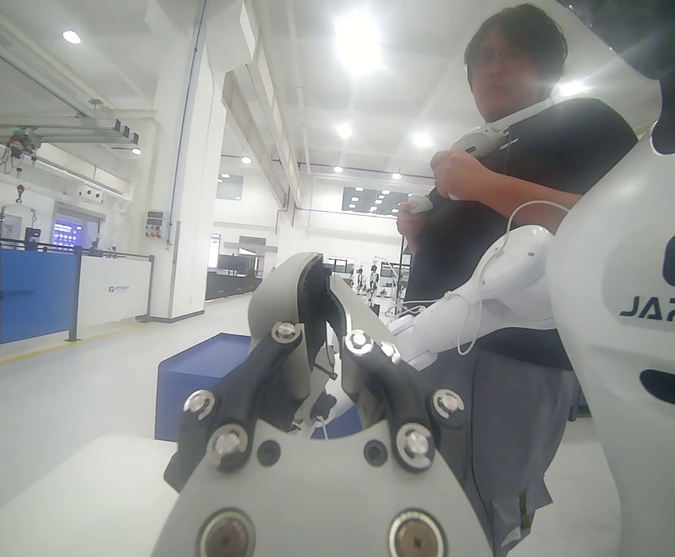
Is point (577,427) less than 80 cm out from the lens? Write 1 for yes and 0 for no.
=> 0
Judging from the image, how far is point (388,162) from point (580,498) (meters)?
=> ~8.858 m.
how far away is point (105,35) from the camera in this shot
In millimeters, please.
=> ~3797 mm.
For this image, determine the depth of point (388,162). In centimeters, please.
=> ~842.8 cm.
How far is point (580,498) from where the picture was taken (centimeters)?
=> ~126.5 cm.
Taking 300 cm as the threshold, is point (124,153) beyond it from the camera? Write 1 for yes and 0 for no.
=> 1
